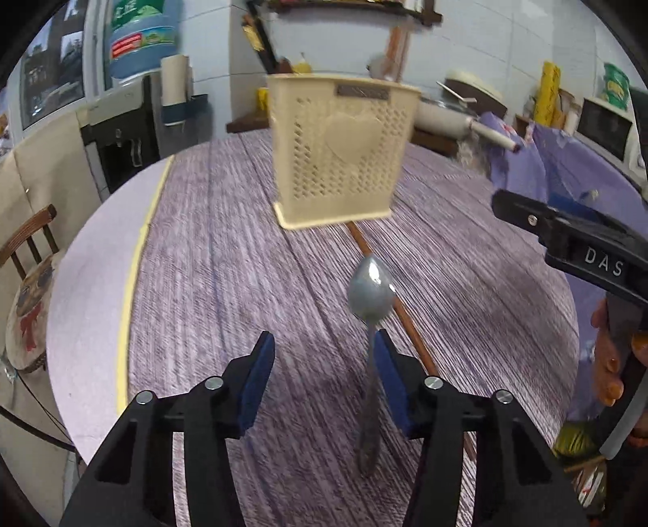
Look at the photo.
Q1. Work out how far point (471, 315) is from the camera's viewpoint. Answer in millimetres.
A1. 187 millimetres.

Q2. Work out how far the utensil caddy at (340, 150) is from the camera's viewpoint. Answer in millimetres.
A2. 205 millimetres.

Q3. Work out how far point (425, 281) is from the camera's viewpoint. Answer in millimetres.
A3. 213 millimetres.

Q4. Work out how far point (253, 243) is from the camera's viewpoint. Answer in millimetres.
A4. 238 millimetres.

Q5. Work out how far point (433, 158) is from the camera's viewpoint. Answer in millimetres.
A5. 488 millimetres.

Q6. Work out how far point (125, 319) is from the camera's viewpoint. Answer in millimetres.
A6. 162 millimetres.

